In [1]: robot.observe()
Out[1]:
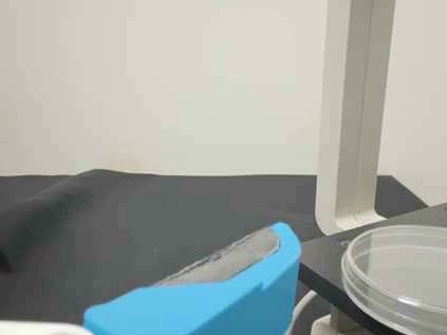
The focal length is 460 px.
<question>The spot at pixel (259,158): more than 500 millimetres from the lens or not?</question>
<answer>Yep</answer>
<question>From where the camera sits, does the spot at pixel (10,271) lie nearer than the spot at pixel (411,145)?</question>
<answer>Yep</answer>
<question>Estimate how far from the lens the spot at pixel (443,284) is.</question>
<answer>About 207 millimetres</answer>
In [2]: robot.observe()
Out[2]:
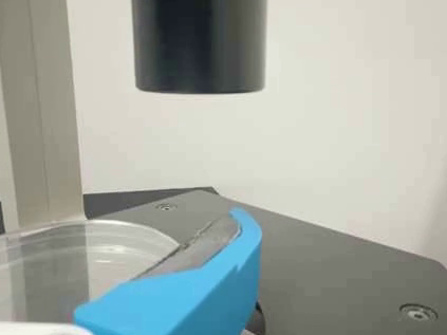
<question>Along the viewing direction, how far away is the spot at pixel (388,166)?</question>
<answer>About 541 millimetres</answer>
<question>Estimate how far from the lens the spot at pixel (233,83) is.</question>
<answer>About 142 millimetres</answer>
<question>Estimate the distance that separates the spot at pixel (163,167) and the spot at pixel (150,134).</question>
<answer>About 52 millimetres</answer>
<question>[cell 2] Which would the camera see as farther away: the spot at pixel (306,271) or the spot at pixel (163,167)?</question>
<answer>The spot at pixel (163,167)</answer>
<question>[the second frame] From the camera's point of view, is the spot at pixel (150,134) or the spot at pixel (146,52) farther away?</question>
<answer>The spot at pixel (150,134)</answer>
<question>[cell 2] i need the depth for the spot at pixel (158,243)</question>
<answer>About 184 millimetres</answer>
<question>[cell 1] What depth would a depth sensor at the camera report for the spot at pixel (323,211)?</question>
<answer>About 315 millimetres</answer>
